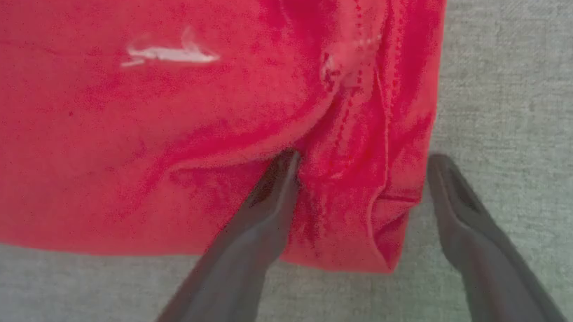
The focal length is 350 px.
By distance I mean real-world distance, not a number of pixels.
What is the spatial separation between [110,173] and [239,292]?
0.069 meters

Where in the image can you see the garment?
(110, 54)

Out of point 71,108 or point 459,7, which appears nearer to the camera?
point 459,7

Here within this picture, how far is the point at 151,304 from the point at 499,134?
0.117 metres

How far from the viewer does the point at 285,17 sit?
0.096 meters

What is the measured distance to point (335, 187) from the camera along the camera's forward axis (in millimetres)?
97

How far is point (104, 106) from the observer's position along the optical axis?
0.380 ft

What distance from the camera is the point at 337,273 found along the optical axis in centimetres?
10.1

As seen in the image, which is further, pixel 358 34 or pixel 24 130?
pixel 24 130

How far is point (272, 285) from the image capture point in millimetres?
107

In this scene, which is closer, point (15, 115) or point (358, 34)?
point (358, 34)

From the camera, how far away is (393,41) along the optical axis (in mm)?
87

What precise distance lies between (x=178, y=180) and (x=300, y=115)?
0.145 feet

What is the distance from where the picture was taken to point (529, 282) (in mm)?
61

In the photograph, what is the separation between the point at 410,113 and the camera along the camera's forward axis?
0.292 ft

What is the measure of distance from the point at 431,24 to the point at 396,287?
0.240ft

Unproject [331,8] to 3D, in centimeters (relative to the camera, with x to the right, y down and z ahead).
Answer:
(1.1, -3.9, 8.5)

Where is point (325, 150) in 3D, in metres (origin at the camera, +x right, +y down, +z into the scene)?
(0.011, -0.003, 0.096)
